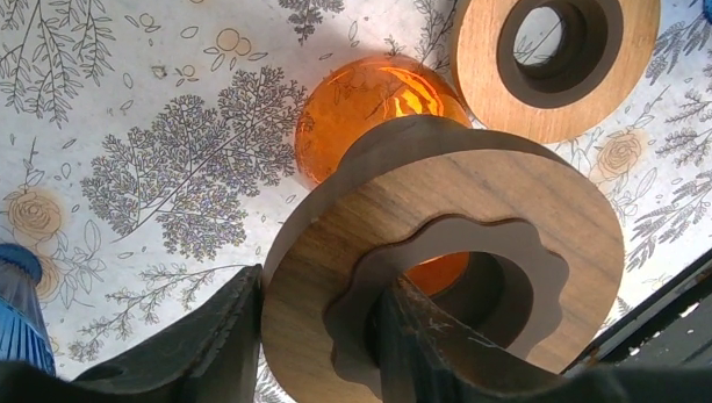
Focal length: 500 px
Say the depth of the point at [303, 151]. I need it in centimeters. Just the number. 26.5
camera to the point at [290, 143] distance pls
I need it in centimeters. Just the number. 26.8
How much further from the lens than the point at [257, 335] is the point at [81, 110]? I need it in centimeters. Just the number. 13.3
